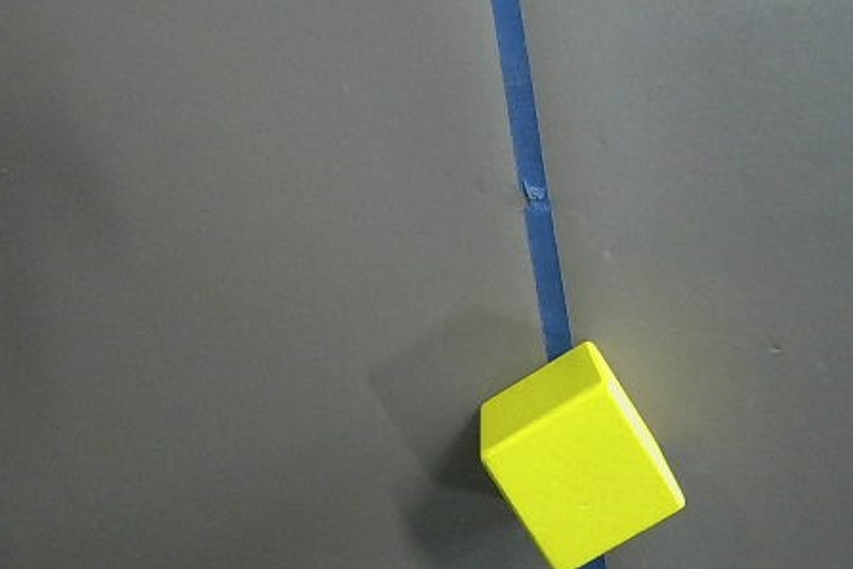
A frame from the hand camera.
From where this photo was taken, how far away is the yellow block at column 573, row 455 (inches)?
11.1 inches.
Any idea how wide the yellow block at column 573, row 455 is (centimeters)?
4.9 centimeters.
